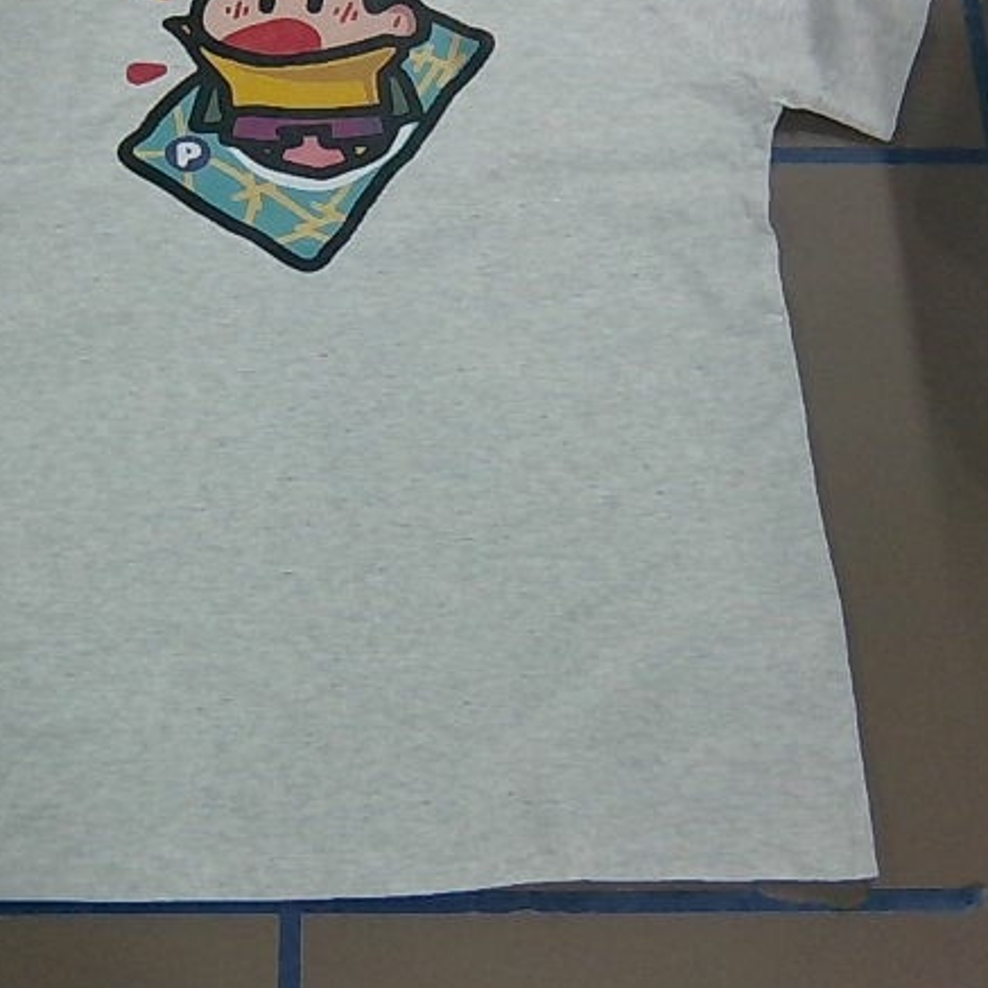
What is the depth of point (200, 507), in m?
0.824
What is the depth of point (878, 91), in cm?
91.3
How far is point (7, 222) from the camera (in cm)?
88.2
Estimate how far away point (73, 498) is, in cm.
82.2
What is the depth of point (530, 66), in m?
0.917
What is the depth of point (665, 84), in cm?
91.4
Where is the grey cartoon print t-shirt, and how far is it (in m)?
(304, 387), 0.847 m
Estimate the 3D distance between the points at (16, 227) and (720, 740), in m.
0.462
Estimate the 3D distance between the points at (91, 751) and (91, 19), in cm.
41.8
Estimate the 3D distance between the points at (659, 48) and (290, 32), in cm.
21.6
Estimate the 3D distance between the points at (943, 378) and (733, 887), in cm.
29.4
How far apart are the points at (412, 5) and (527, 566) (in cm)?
33.9
